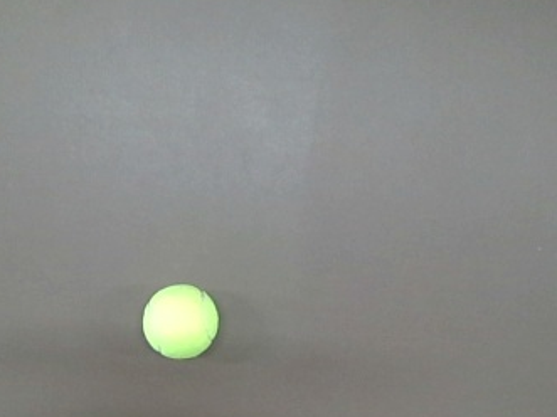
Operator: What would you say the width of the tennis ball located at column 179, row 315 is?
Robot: Approximately 6.3 cm.
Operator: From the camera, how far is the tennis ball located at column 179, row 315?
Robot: Approximately 54.3 cm.
